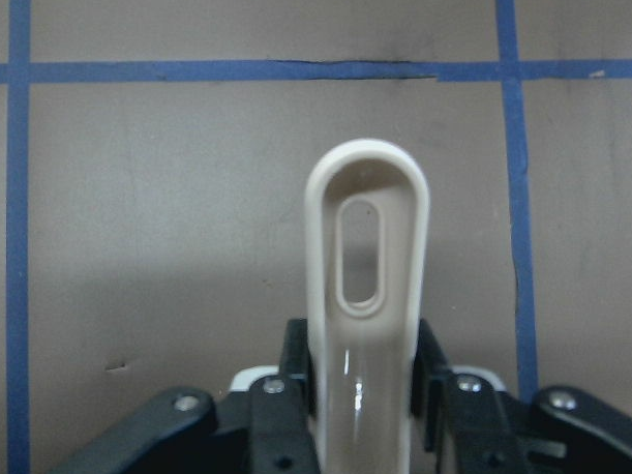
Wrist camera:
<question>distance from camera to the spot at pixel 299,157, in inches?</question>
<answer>~9.3 in</answer>
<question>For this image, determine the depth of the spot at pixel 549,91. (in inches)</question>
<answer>~9.5 in</answer>
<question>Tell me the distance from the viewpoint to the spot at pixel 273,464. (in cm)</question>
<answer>~8.1 cm</answer>
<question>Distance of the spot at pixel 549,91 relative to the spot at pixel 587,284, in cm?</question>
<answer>~9.8 cm</answer>
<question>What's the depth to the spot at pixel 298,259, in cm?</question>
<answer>~23.0 cm</answer>
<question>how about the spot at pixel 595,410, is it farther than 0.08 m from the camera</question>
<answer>Yes</answer>
